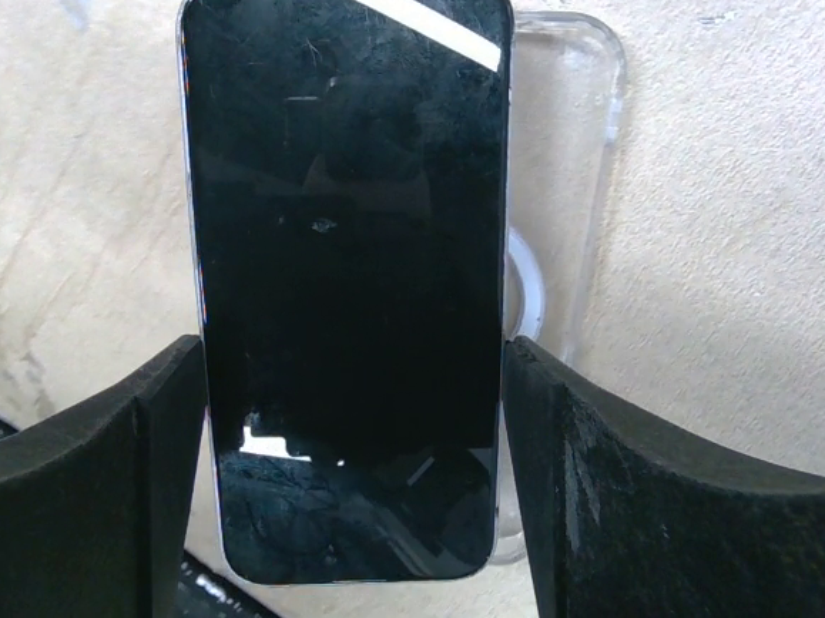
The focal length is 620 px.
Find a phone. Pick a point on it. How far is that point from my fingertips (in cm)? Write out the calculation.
Where the fingertips would meet: at (356, 349), depth ≈ 15.0 cm
Phone: at (345, 66), depth ≈ 12.7 cm
Ahead = object depth - fingertip depth = 12.7 - 15.0 = -2.3 cm
Right of the fingertips ≈ -0.2 cm
Down from the fingertips ≈ -6.1 cm
Distance = √(ahead² + right² + down²) = √((-2.3)² + (-0.2)² + (-6.1)²) = 6.5 cm
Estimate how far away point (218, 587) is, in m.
0.243
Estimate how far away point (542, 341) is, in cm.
17.0
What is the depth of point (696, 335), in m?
0.155
